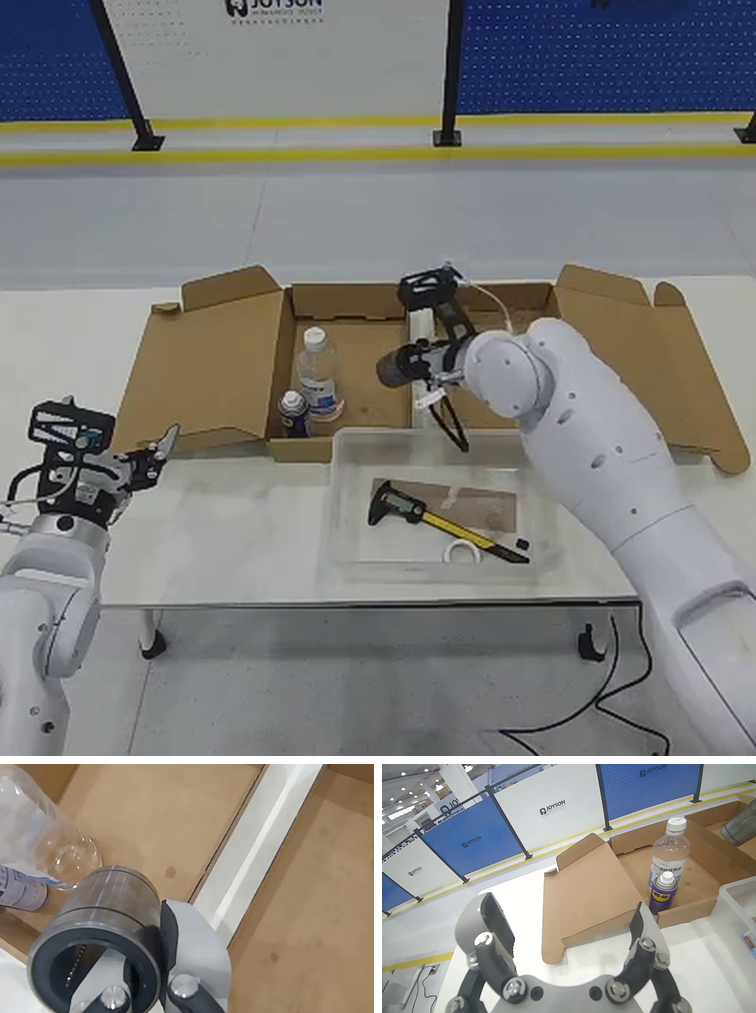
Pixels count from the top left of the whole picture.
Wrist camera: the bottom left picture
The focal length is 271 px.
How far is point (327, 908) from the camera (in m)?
0.251
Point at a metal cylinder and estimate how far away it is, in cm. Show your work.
Location: (106, 912)
Edges: (36, 939), (162, 943)
Span in pixels = sqrt((162 - 36)**2 + (943 - 939)**2) = 126 px
Physical span ~ 4.9 cm
Distance from the camera = focal length * physical span / span in pixels = 271 * 4.9 / 126 = 10.5 cm
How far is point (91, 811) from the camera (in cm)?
30.7
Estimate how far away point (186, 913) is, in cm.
11.2
